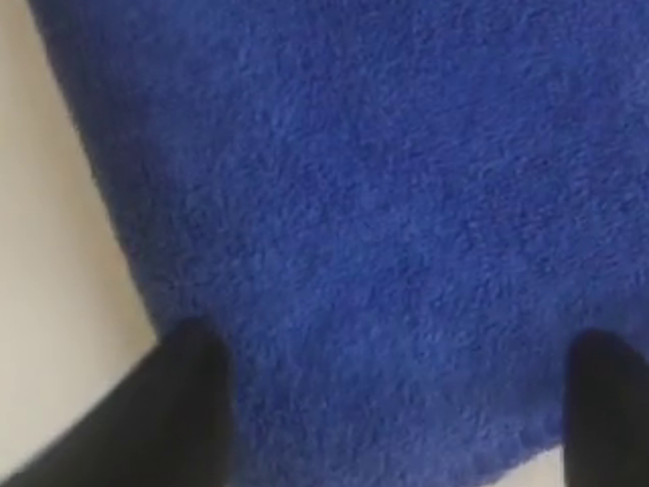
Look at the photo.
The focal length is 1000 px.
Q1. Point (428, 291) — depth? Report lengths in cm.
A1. Approximately 17.8 centimetres.

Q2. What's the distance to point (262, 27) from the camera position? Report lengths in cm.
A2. Approximately 16.8 centimetres.

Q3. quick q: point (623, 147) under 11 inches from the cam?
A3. Yep.

